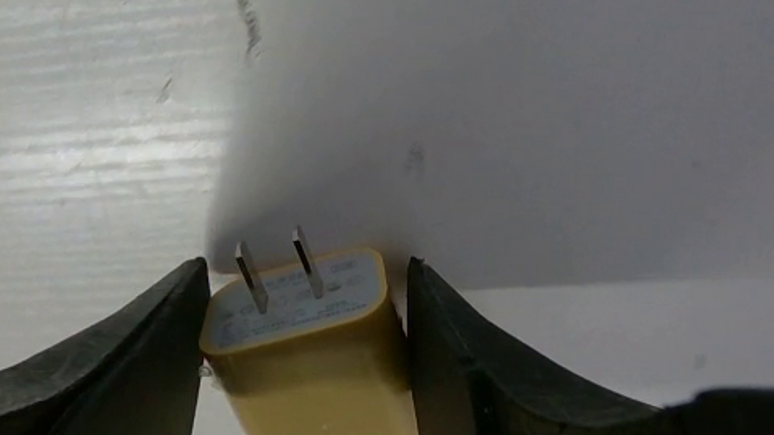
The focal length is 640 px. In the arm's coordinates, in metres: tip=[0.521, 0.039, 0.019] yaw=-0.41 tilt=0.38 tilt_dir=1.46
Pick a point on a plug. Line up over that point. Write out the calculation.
Plug: pixel (304, 343)
Where the gripper would land: (306, 274)
Error right in the image ~ 0.004 m
Error up in the image ~ 0.005 m (as if seen from straight overhead; perspective puts the point's pixel below the landing spot)
Image right, in the arm's axes = (cos(yaw), sin(yaw)) = (cos(-0.41), sin(-0.41)) = (0.917, -0.399)
Image up, in the arm's axes = (-sin(yaw), cos(yaw)) = (0.399, 0.917)
Move = error right * image right + error up * image up = 0.004 * (0.917, -0.399) + 0.005 * (0.399, 0.917) = (0.006, 0.003) m
Goal = tip + move = (0.521, 0.039) + (0.006, 0.003) = (0.527, 0.042) m
Length of the move = sqrt(0.006**2 + 0.003**2) = 0.007 m
Already lined up (within 0.02 m)? 0.007 < 0.02, so yes
